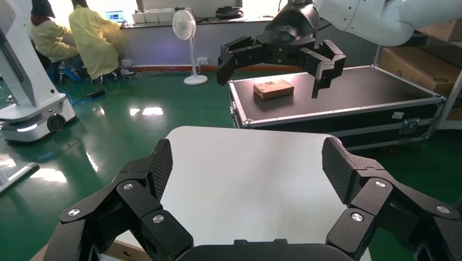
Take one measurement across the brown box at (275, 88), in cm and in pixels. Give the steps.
Real span ~ 26.7 cm
Edges: (255, 92), (293, 85)
Span in pixels = sqrt((293 - 255)**2 + (92 - 85)**2) = 39 px
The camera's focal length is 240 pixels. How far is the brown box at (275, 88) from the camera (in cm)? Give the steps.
Distance = focal length * real span / span in pixels = 240 * 26.7 / 39 = 164.3 cm
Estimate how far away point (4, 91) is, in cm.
284.6
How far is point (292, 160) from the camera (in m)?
0.708
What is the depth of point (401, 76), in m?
1.949
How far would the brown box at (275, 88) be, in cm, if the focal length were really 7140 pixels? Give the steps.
Distance = focal length * real span / span in pixels = 7140 * 26.7 / 39 = 4888.2 cm
